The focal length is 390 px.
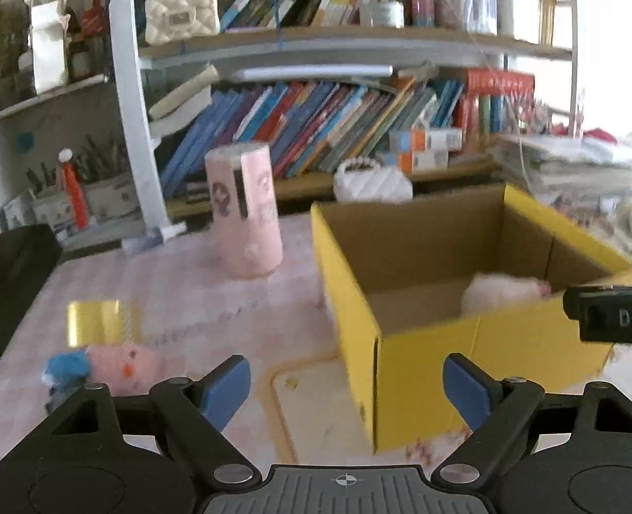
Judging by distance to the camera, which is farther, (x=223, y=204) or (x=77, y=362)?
(x=223, y=204)

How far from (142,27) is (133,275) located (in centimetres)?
40.9

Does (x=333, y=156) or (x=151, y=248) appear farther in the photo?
(x=333, y=156)

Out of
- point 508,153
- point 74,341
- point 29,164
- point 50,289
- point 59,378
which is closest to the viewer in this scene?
point 59,378

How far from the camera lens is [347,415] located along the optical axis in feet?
0.976

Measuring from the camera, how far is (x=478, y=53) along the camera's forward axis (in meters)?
0.907

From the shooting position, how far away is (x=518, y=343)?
0.231m

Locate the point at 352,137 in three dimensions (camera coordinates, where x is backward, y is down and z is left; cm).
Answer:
(-74.7, -24.1, -7.0)

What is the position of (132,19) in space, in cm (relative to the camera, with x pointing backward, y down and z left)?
(-48.3, -37.9, 30.2)

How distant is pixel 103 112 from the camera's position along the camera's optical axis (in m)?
0.771

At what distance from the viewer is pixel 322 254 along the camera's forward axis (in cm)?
36.2

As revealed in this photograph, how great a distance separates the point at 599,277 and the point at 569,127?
0.679 meters

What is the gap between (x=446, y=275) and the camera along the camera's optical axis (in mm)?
457

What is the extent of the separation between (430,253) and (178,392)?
38.6cm

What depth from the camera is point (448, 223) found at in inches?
16.59

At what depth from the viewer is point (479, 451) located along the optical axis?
0.062m

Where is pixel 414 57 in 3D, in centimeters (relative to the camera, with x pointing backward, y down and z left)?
(-80.0, -47.2, -22.2)

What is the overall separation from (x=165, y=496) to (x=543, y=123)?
3.257ft

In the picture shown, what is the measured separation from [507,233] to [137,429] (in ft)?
1.464

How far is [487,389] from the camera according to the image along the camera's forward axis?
0.313ft

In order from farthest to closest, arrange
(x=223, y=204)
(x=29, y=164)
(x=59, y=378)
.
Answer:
(x=29, y=164) > (x=223, y=204) > (x=59, y=378)

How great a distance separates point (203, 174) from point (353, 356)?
0.530 metres

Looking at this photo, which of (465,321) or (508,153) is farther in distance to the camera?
(508,153)
